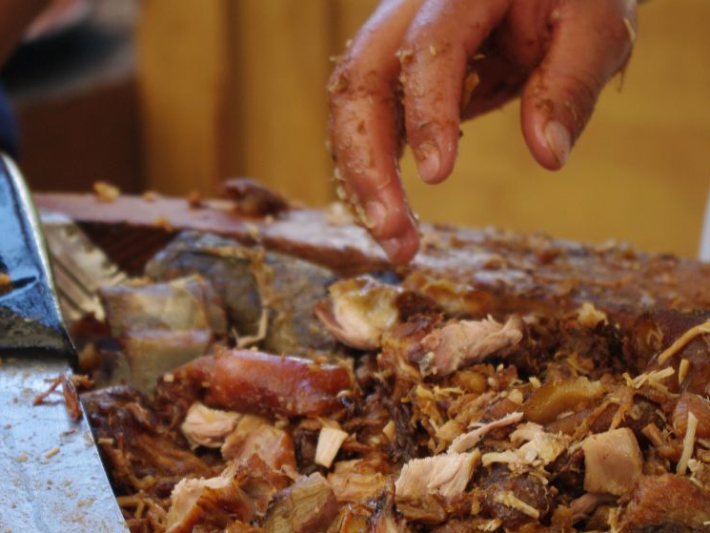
**Depth to the spot at column 534, row 290, please.**
It's 89.9 cm away.

**which is deeper the spot at column 260, row 419 or the spot at column 486, row 266**
The more distant is the spot at column 486, row 266.

**what is distance of the pork skin piece at pixel column 253, row 288 to the camera**
The camera is 90.5 cm from the pork skin piece at pixel column 253, row 288.

**Depth of the spot at column 240, row 384 from the viewer?**
It's roughly 80.7 cm from the lens.

**need distance the spot at column 486, row 266 to the pork skin piece at pixel column 253, row 288**
It's about 13.6 cm.

**The spot at column 534, row 290 to the spot at column 240, row 384, how far?**
About 19.1 cm.

